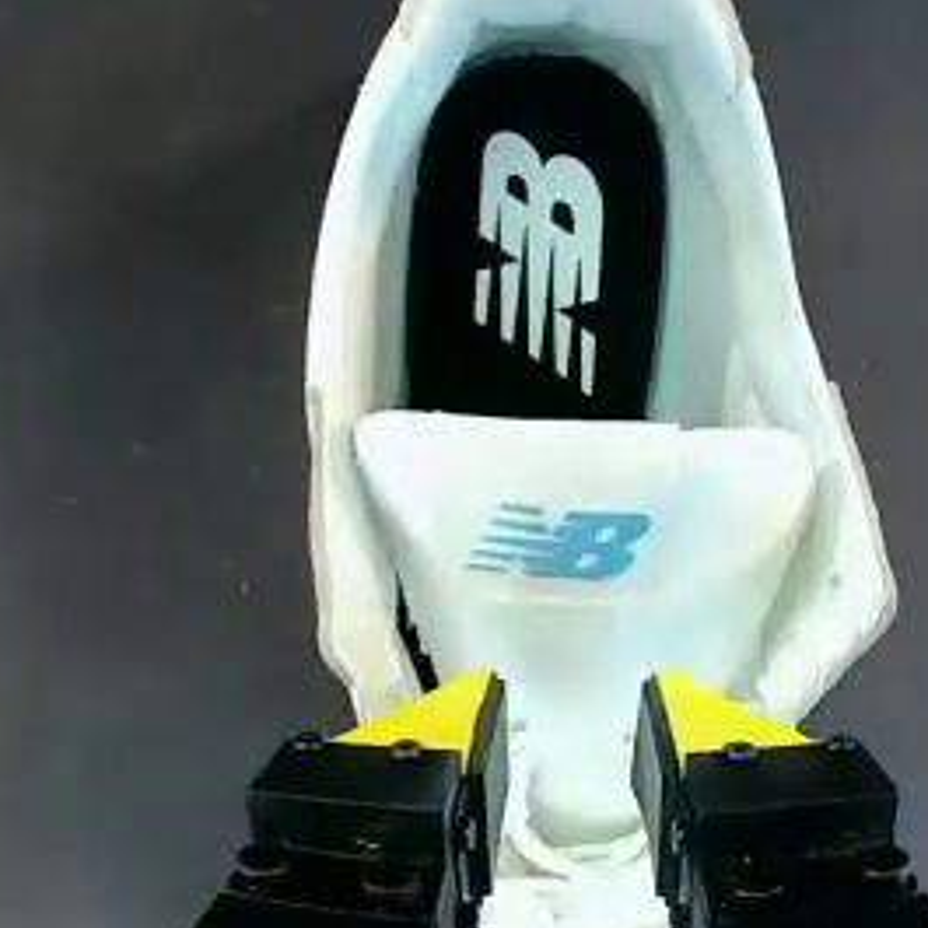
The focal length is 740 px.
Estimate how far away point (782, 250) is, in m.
0.126
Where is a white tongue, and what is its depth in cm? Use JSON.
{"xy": [576, 558], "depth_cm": 10.8}
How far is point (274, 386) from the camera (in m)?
0.203
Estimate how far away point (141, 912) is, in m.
0.218
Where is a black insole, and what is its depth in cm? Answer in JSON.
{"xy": [537, 225], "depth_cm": 16.3}
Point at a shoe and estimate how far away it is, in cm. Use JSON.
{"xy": [583, 485], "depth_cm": 10.5}
